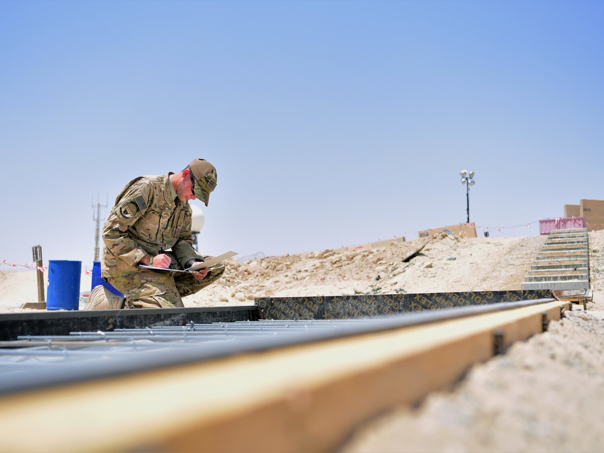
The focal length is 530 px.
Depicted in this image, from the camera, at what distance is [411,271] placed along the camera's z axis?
16.0 meters

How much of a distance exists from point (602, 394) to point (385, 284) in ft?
45.3

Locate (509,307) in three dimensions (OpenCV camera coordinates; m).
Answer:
(0.90, 0.35, 2.31)

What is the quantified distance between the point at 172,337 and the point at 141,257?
2769mm

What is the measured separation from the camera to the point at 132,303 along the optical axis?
18.4ft

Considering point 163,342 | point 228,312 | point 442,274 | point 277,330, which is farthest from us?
point 442,274

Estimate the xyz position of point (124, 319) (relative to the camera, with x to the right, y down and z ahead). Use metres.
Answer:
(-1.34, 0.70, 3.94)

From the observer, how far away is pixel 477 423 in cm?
102

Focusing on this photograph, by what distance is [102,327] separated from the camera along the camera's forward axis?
3762 millimetres

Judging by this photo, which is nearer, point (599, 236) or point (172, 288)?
point (172, 288)

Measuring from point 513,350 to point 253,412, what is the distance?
1.26 metres

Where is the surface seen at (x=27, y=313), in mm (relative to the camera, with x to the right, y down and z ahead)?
(-1785, 567, 3369)

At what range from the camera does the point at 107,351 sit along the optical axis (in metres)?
2.44

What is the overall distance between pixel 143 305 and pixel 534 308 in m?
4.02

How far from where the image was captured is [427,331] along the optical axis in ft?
4.27

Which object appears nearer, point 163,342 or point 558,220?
point 163,342

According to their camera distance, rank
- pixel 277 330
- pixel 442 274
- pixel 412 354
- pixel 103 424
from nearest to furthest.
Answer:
1. pixel 103 424
2. pixel 412 354
3. pixel 277 330
4. pixel 442 274

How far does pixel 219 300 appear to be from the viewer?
15.1 metres

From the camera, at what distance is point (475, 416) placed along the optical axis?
1048 mm

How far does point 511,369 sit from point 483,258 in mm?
15728

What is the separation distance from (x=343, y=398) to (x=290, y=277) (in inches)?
719

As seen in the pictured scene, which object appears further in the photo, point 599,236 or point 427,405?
point 599,236

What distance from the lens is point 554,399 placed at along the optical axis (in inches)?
49.6
